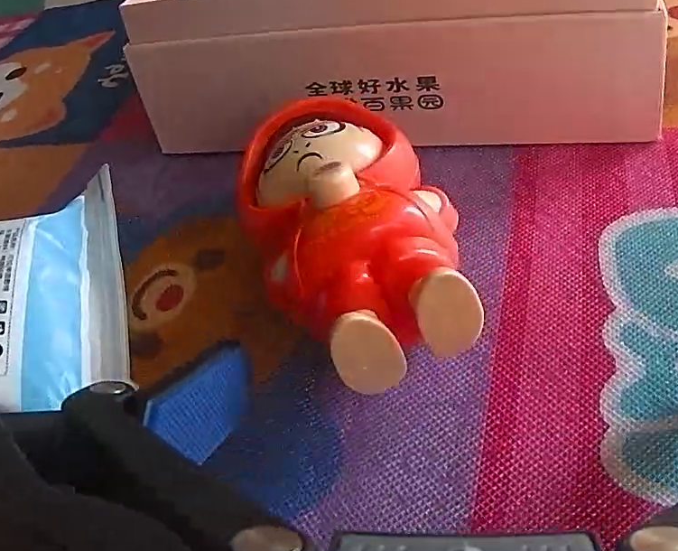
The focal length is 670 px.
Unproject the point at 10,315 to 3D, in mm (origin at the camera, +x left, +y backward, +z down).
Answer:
(88, -165, 13)

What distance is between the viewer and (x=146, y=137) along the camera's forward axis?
30.0 centimetres

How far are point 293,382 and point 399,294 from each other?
0.061 m

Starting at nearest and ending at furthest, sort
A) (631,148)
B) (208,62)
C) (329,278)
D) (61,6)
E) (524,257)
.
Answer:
(329,278)
(524,257)
(631,148)
(208,62)
(61,6)

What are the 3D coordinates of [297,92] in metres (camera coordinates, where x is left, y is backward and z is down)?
(0.016, -0.241, -0.066)

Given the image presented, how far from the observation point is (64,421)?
0.309 ft

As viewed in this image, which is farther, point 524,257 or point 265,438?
point 524,257

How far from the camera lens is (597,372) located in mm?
162

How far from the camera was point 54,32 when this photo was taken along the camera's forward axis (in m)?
0.452

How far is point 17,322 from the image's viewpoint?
0.164 m

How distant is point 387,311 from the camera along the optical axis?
0.138 m

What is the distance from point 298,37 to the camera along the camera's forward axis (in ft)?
0.736

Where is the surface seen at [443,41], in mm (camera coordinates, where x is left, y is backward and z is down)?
(-33, -210, -77)

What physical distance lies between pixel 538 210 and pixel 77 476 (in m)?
0.164

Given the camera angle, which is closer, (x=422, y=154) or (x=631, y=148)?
(x=631, y=148)

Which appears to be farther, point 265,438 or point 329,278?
point 265,438

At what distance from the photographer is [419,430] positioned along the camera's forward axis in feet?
0.542

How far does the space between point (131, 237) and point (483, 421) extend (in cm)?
15.3

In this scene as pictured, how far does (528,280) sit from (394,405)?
55 millimetres

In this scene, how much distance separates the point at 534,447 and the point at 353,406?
0.158 feet

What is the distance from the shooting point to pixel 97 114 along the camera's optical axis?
33.2cm

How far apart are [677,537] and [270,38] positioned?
212 millimetres

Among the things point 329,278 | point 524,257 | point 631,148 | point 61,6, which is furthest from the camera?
point 61,6
